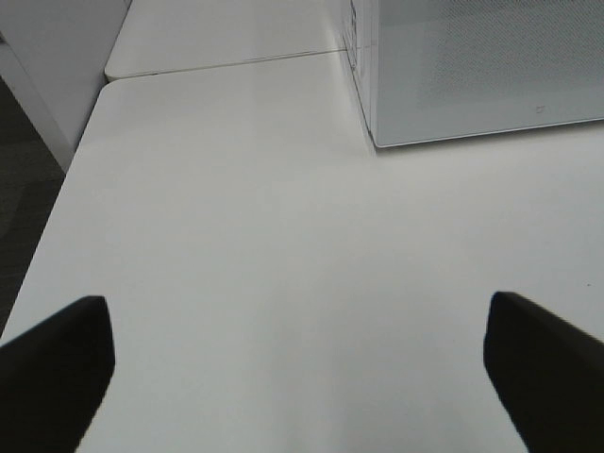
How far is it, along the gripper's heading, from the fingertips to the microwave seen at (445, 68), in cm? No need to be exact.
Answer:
36
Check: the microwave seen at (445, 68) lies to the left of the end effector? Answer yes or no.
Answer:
no
